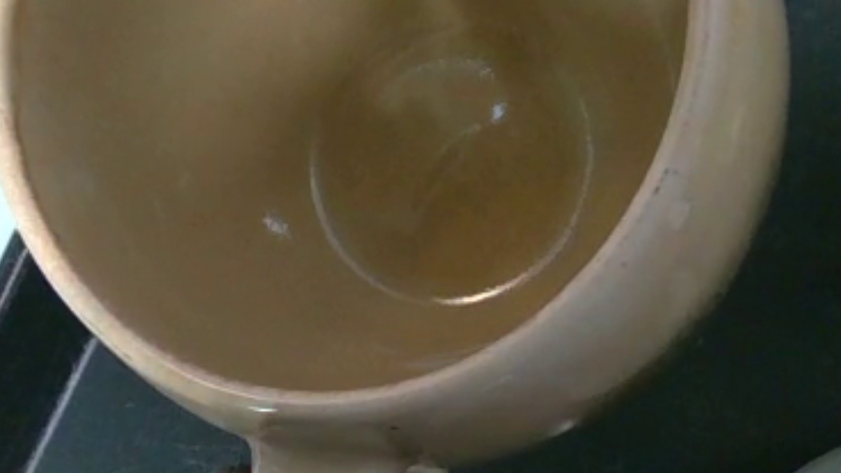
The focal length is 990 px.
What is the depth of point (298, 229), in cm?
15.4
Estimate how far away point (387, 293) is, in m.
0.153
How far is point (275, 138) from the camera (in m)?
0.153
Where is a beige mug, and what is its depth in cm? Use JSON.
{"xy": [385, 53], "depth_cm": 15.4}
